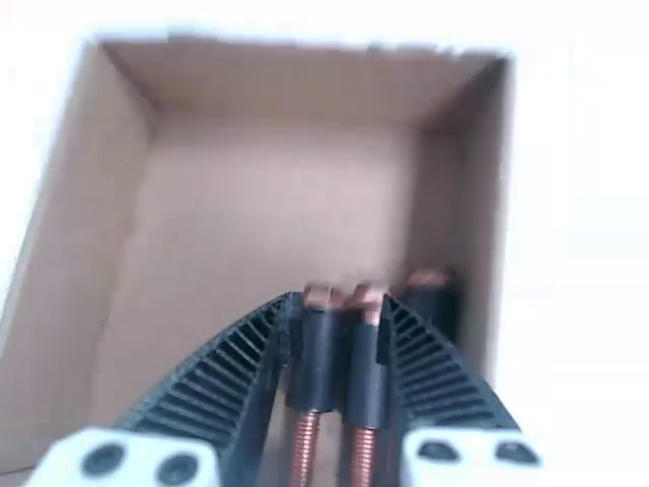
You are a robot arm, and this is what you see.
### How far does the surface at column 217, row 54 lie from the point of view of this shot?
Looks like 16.6 centimeters.

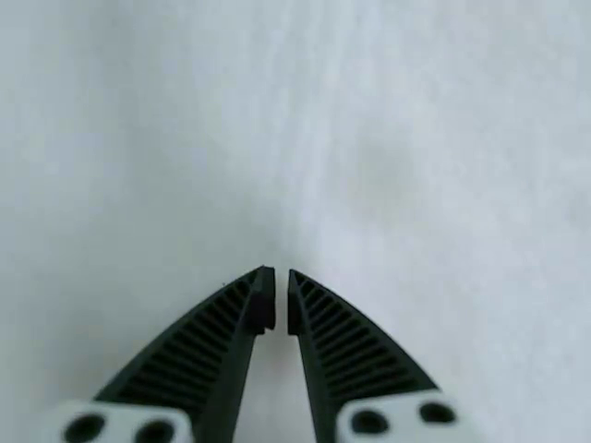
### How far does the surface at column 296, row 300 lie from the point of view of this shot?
Looks like 11.5 centimeters.

